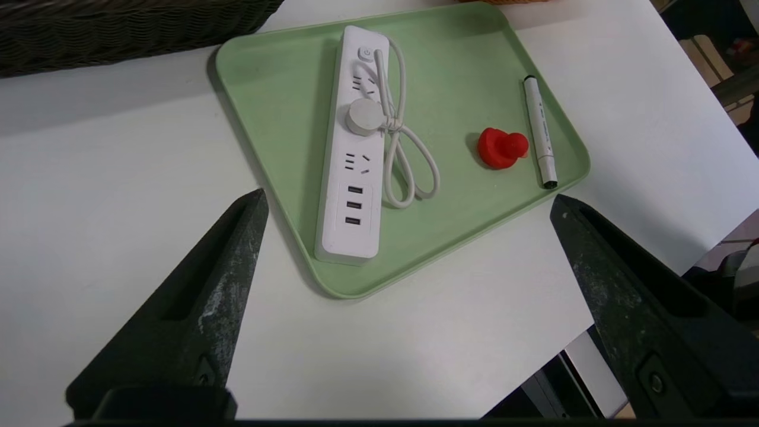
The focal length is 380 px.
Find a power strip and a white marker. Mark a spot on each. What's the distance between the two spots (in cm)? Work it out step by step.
Power strip: at (351, 179), depth ~ 32.6 cm
White marker: at (541, 140), depth ~ 45.0 cm
Gap across the image ~ 22.3 cm
Depth gap = 45.0 - 32.6 = 12.4 cm
Distance = sqrt(gap across the image**2 + depth gap**2) = sqrt(22.3**2 + 12.4**2) = 25.5 cm
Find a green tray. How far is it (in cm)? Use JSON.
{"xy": [470, 66], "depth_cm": 46.6}
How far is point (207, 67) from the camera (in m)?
0.351
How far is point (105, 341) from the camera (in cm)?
26.0
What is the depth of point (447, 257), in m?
0.373
